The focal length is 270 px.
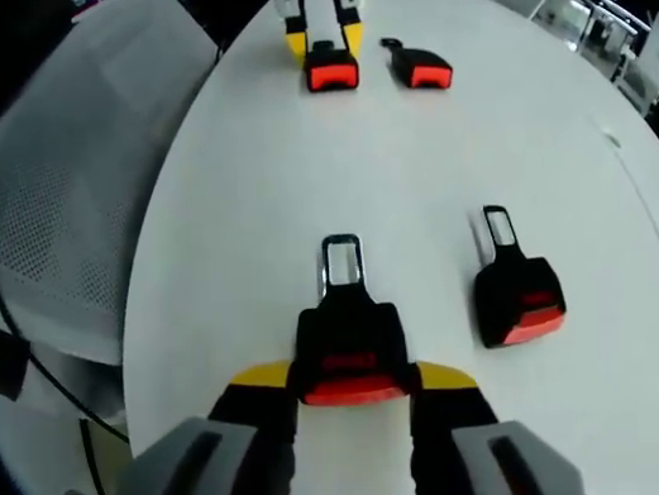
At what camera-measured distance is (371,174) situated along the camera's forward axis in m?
0.181

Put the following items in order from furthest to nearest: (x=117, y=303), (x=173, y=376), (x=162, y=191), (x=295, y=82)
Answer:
1. (x=295, y=82)
2. (x=162, y=191)
3. (x=117, y=303)
4. (x=173, y=376)

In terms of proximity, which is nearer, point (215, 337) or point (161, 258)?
point (215, 337)

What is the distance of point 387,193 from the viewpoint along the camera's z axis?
0.568ft

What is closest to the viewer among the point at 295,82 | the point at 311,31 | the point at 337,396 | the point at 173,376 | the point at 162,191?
the point at 337,396

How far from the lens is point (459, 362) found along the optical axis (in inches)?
4.86

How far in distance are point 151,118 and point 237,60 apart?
158mm

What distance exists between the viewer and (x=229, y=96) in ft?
0.800

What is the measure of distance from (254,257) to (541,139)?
0.300m

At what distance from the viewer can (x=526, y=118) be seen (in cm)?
21.8

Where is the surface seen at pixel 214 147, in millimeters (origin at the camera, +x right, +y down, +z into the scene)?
(-101, -86, 206)

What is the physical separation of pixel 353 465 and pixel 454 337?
0.089 metres

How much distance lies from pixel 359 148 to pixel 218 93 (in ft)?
0.630

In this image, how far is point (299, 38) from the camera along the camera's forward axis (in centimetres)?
22.1

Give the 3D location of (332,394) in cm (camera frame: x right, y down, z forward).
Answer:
(0.0, 6.0, 9.9)

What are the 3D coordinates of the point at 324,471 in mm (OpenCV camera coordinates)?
(-4, 115, 102)

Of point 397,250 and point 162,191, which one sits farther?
point 162,191

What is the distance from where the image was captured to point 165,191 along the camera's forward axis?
188 millimetres

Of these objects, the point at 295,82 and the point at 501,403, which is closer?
the point at 501,403

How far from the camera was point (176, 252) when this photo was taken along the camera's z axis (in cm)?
16.2

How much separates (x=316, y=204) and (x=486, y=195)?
0.405ft

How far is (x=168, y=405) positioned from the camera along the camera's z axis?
118 mm

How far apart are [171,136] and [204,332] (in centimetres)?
24.0
